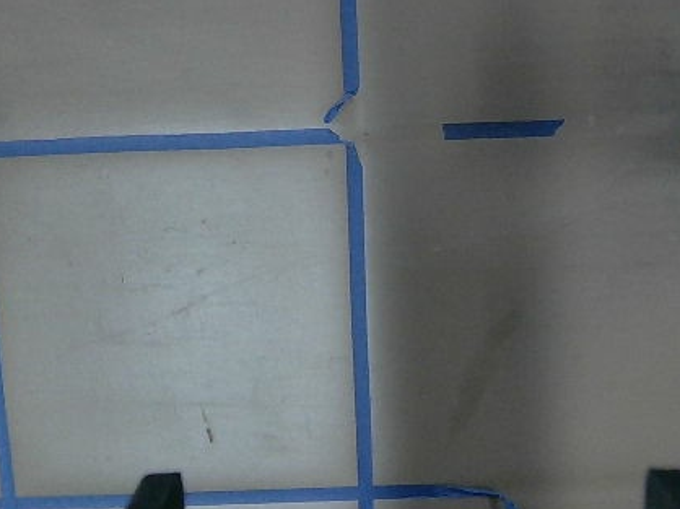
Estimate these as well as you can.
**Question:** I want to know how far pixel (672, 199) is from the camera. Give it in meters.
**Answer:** I'd estimate 0.468 meters.

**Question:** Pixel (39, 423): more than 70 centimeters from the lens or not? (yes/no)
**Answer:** No.

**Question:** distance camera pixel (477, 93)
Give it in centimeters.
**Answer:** Pixel (477, 93) sits about 45.7 centimeters away.

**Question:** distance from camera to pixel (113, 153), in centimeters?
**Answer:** It's roughly 47.2 centimeters from the lens.

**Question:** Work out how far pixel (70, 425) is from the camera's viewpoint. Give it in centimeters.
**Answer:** It's 51.3 centimeters away.

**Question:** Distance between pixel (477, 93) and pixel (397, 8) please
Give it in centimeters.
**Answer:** That's roughly 7.1 centimeters.

